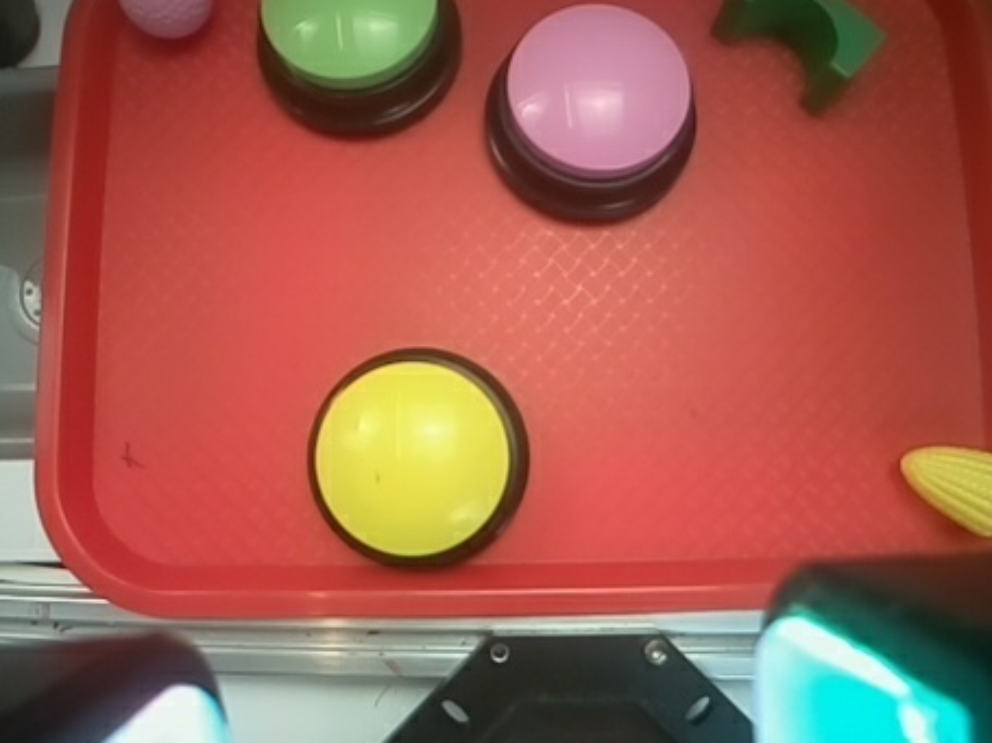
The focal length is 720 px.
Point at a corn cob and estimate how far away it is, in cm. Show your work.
Position in the image: (964, 491)
Edges: (949, 519), (972, 448)
Apparent span = sqrt((972 - 949)**2 + (519 - 448)**2) = 75 px
True span ~ 3.0 cm
Distance from the camera = focal length * true span / apparent span = 720 * 3.0 / 75 = 28.8 cm
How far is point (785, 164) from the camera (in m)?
0.310
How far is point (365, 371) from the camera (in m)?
0.272
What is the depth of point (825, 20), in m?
0.293
